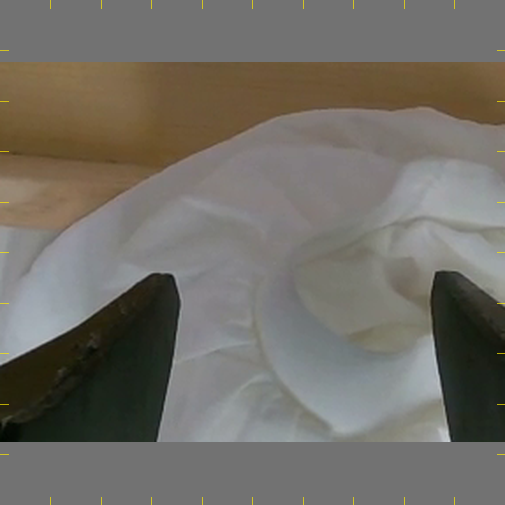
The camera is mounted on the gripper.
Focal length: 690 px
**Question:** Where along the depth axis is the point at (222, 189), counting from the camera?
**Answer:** 18.9 cm

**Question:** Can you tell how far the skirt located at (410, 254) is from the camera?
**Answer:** 18.4 cm

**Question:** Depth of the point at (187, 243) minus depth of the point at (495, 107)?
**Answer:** -5.2 cm

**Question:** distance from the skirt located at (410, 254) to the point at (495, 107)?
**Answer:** 8.9 cm

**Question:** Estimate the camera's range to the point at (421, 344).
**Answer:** 18.0 cm

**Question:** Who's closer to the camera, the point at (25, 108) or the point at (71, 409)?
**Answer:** the point at (71, 409)

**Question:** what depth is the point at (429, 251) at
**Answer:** 18.4 cm

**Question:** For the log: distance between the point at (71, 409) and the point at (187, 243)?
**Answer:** 10.2 cm

